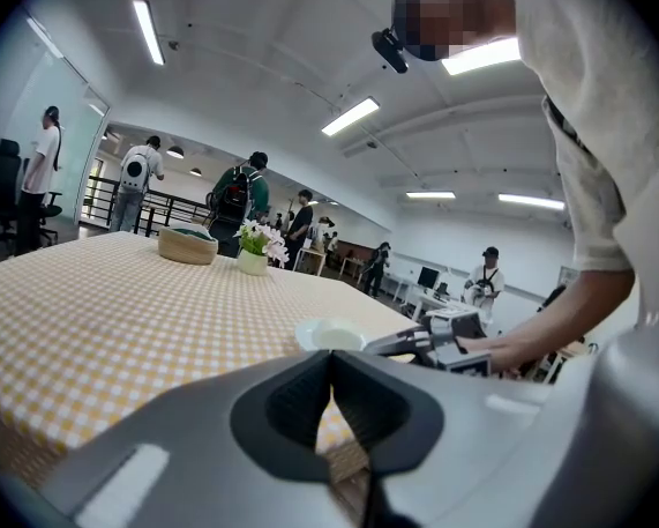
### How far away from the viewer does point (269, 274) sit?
Roughly 68.8cm

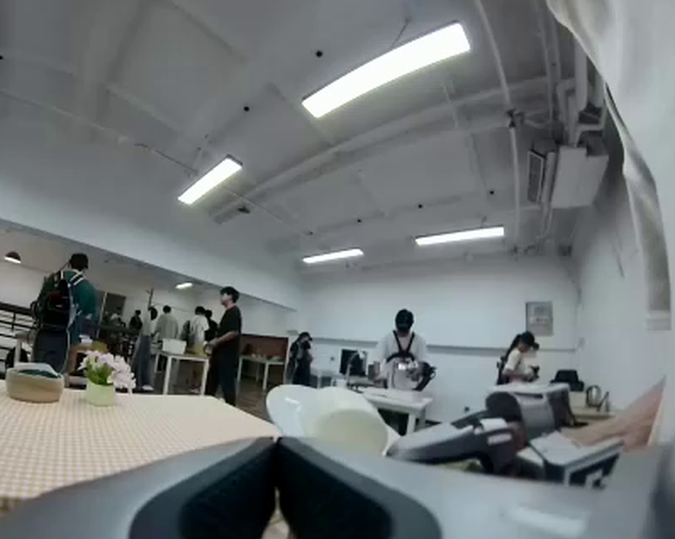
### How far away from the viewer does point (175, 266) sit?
Roughly 375.7cm

